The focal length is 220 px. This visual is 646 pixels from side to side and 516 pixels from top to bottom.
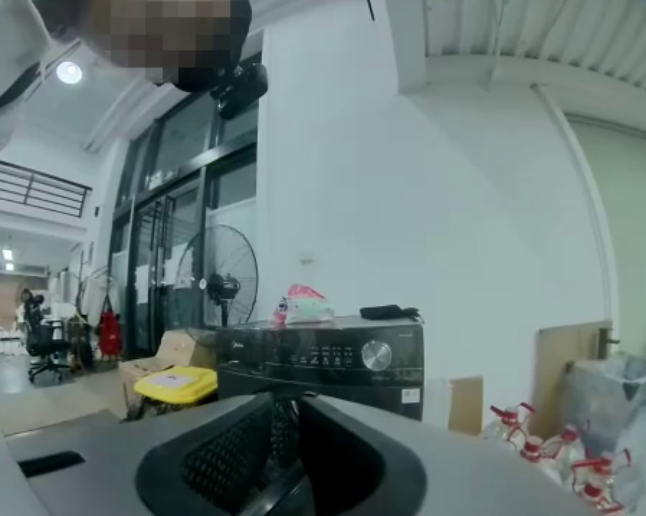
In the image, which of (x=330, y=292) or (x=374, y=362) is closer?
(x=374, y=362)

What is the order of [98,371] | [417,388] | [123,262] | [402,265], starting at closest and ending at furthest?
[417,388], [402,265], [98,371], [123,262]

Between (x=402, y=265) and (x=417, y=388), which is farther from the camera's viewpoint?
(x=402, y=265)

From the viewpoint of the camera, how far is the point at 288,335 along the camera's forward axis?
51.2cm

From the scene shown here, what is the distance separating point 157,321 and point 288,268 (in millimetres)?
2055

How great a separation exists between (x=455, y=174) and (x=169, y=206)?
9.899ft

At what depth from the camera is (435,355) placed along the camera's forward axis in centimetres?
108.6

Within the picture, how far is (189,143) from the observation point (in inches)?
103.54

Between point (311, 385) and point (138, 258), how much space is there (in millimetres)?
3312

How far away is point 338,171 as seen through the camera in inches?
56.76

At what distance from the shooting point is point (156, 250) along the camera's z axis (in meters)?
2.296

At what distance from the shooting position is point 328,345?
478 millimetres

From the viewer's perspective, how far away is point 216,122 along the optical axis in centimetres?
246.9

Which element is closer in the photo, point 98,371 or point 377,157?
point 377,157

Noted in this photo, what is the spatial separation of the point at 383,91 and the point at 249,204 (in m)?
1.497

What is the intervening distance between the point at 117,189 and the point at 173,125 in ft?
5.372

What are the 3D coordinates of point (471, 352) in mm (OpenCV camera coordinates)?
(831, 490, 1032)

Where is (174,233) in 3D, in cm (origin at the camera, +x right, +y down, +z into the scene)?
(-179.8, -34.6, 230.5)

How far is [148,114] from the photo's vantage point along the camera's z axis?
2.874 meters

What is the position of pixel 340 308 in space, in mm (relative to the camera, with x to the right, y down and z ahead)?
(108, 300, 1286)

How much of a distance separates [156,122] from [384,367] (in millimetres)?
4884

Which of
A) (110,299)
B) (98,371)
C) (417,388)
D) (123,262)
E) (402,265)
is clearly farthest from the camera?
(123,262)

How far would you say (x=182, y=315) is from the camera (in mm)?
1986
